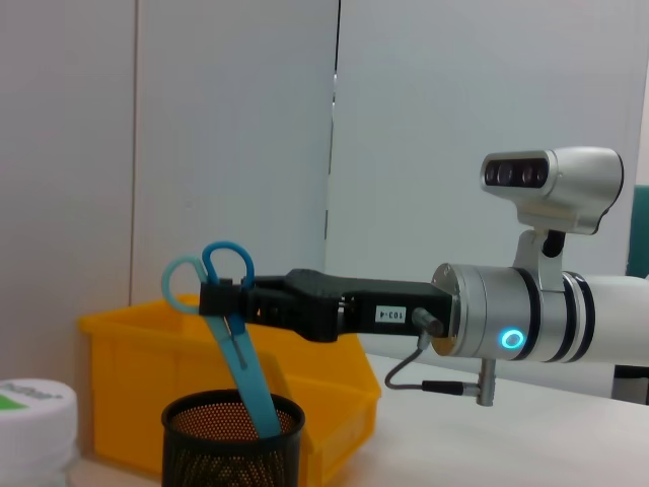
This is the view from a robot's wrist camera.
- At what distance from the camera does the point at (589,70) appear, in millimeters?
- ~765 millimeters.
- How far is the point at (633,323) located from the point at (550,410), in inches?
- ~13.8 inches.
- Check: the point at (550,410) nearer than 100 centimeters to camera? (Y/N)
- Y.
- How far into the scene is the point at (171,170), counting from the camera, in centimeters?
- ~59.2 centimeters.
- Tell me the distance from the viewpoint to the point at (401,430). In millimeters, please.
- ~620 millimeters.
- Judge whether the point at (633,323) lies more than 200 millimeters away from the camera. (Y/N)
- Y.
